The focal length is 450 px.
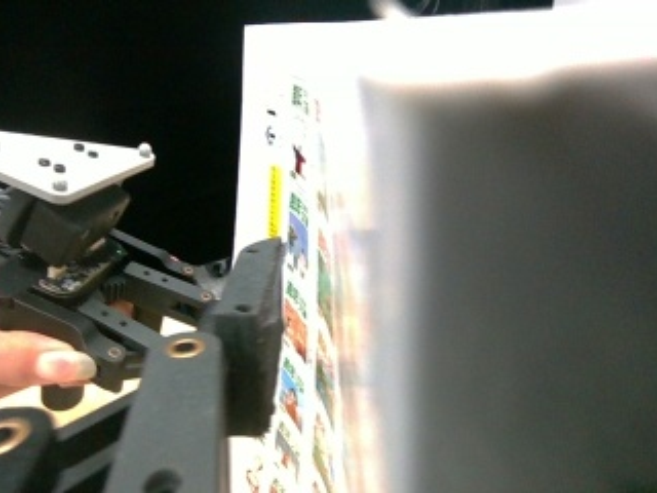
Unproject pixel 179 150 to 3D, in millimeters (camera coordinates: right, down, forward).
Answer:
(-420, -269, 1241)

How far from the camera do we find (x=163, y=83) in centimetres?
113.4

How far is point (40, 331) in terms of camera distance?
18.7 cm

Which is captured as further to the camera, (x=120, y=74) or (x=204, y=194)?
(x=204, y=194)

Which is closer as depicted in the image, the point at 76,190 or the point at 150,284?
the point at 76,190

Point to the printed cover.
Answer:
(311,309)

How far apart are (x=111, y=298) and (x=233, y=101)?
3.714ft

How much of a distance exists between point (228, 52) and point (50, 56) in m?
0.427

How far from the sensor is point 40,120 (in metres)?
1.025

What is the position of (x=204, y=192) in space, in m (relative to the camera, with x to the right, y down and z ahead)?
(-0.378, -0.165, 1.343)

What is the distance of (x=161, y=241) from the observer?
52.51 inches

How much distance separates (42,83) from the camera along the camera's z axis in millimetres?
993

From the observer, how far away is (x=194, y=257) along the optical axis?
1423mm

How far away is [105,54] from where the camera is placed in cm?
103.5

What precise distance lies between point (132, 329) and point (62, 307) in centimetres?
3.1

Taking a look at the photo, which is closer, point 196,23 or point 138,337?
point 138,337

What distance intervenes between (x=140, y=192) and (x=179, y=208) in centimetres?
12.7

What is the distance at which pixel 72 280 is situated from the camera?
201 mm
